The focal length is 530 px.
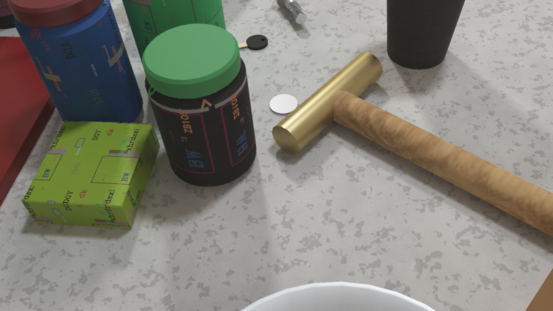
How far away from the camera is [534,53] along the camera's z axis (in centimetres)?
46.7

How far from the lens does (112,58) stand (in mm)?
385

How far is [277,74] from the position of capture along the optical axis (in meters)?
0.469

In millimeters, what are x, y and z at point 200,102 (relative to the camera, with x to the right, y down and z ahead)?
(-46, -32, 324)

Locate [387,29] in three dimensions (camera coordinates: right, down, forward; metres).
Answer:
(0.096, -0.109, 0.457)

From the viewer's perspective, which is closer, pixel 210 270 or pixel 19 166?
pixel 210 270

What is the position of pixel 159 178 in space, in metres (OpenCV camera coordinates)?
(-0.088, 0.017, 0.397)

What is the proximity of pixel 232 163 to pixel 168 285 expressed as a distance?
0.092 metres

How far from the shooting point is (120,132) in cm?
39.4

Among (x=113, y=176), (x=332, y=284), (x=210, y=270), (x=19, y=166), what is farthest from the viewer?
(x=19, y=166)

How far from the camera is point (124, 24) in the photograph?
537 mm

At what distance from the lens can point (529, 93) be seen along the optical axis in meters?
0.433

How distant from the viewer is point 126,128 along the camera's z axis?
39.7cm

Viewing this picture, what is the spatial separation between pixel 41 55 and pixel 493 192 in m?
0.318

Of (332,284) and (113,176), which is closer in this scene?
(332,284)

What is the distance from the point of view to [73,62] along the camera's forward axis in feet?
1.203

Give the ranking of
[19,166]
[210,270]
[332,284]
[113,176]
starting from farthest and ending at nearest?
[19,166], [113,176], [210,270], [332,284]

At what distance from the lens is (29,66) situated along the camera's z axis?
1.567 feet

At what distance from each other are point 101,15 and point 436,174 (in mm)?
258

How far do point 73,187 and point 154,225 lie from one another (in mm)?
60

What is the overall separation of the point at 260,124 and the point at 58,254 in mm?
177

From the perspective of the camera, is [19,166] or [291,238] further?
[19,166]

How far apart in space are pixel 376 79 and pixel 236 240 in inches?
7.27
